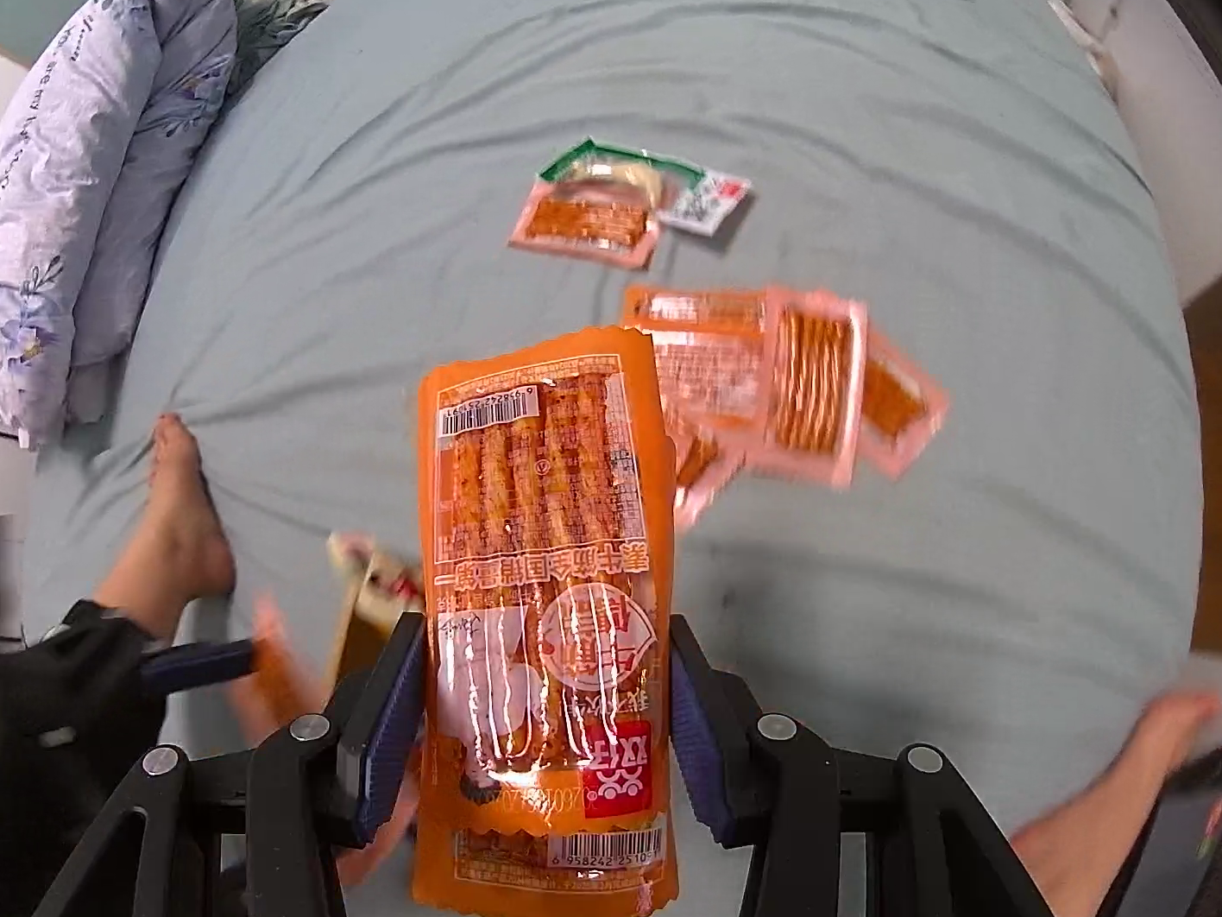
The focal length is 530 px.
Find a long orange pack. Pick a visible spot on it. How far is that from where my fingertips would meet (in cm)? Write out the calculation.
Where the fingertips would meet: pixel (544, 629), depth ≈ 12.9 cm
Long orange pack: pixel (544, 452), depth ≈ 11.4 cm
Forward = object depth − fingertip depth = 11.4 − 12.9 = -1.5 cm
Right of the fingertips ≈ 0.0 cm
Down from the fingertips ≈ -4.3 cm
Distance = √(forward² + right² + down²) = √((-1.5)² + 0.0² + (-4.3)²) = 4.6 cm
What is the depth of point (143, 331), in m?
0.596
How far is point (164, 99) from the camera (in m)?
0.561
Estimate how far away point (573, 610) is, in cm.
10.4
